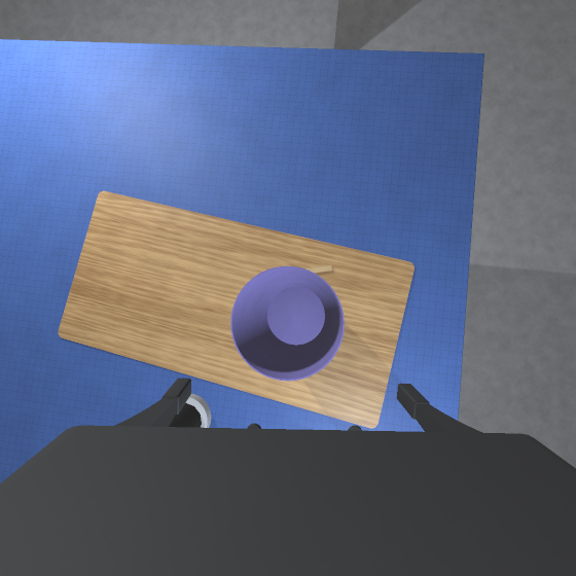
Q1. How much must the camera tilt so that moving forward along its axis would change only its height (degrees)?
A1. 6

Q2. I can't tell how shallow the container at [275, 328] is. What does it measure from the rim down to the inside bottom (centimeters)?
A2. 21.5

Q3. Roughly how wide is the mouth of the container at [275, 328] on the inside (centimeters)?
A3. 12.6

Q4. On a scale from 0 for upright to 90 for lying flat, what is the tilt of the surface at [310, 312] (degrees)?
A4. 90

